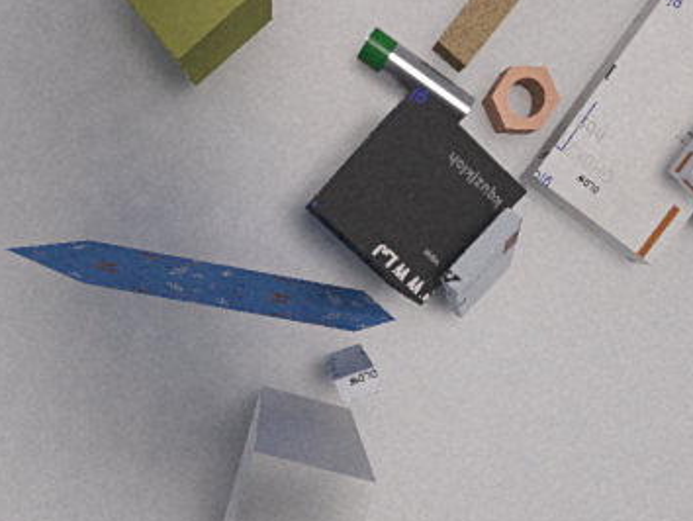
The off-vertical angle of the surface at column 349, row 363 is 0 degrees.
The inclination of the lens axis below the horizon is 83 degrees.
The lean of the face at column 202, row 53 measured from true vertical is 0 degrees.
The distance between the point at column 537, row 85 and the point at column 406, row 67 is 0.07 m.
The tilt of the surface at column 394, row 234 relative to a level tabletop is 0 degrees.
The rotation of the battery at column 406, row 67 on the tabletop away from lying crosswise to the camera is 34 degrees.
